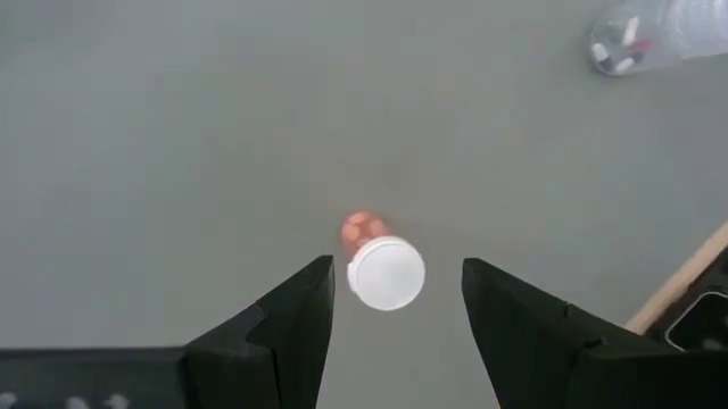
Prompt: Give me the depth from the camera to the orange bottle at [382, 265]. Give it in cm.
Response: about 13.1 centimeters

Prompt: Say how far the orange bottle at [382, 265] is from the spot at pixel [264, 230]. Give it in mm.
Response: about 73 millimeters

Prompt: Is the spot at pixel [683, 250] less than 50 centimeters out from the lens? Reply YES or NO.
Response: YES

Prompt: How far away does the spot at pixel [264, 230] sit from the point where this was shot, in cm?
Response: about 17.8 centimeters

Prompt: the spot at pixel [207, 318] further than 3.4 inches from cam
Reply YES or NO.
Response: YES

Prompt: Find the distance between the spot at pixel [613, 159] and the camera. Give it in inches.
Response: about 8.1 inches

